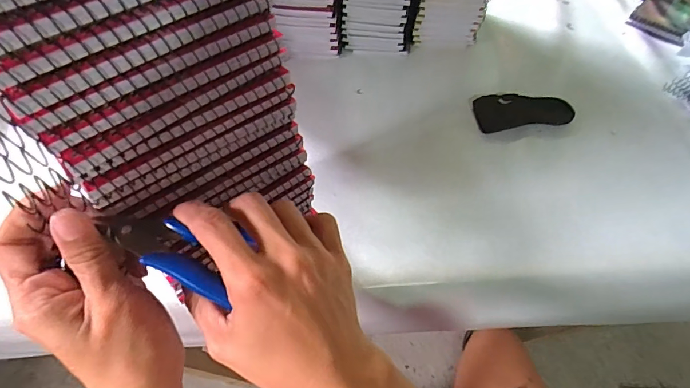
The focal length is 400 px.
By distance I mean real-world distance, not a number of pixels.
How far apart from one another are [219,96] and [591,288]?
39.0 centimetres

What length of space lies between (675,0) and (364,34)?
509mm

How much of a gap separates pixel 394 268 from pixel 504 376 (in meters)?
0.237

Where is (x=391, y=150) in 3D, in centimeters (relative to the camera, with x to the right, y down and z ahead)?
(5.5, -5.1, 47.0)

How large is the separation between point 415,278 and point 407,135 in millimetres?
188

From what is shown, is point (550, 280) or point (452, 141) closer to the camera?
point (550, 280)

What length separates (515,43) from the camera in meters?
0.589

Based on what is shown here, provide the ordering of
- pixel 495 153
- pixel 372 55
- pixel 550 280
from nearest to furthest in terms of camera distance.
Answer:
pixel 550 280
pixel 495 153
pixel 372 55

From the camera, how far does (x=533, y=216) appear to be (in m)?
0.416

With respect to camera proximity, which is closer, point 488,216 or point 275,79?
point 275,79

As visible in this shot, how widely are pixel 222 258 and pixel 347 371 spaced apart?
0.084m

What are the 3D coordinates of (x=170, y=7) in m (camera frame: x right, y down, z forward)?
(-0.077, -0.082, 0.175)

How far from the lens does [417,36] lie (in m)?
0.570

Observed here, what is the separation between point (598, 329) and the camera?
1092mm

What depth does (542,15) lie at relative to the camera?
25.07 inches

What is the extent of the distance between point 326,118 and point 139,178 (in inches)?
12.02

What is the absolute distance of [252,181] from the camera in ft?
0.910

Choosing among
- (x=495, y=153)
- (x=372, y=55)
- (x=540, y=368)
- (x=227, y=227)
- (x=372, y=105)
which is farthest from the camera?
(x=540, y=368)

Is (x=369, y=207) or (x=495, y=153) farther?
(x=495, y=153)

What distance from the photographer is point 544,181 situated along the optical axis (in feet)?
1.431

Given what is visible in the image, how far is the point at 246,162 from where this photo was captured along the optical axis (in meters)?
0.263

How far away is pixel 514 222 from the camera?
1.345 feet

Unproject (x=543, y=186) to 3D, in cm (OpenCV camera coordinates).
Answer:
(21.6, -0.8, 43.4)
